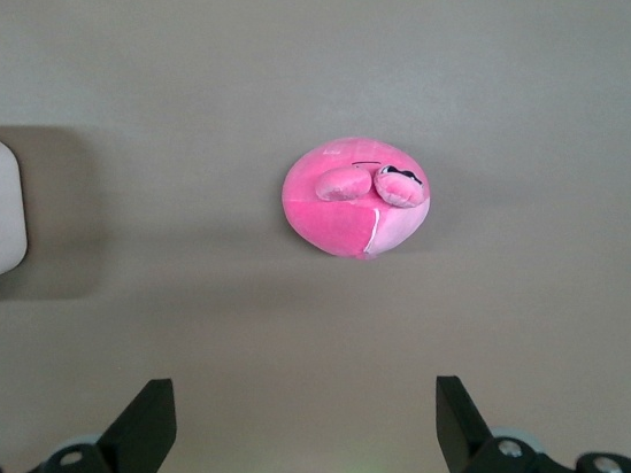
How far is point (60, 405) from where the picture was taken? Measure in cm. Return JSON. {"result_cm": 72.5}
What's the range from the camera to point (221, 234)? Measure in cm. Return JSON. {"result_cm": 66.5}
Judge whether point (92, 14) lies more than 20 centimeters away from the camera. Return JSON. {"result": true}
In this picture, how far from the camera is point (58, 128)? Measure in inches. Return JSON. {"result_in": 25.4}
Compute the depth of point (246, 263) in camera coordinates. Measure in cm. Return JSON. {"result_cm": 67.1}
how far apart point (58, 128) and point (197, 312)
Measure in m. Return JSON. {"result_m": 0.334}
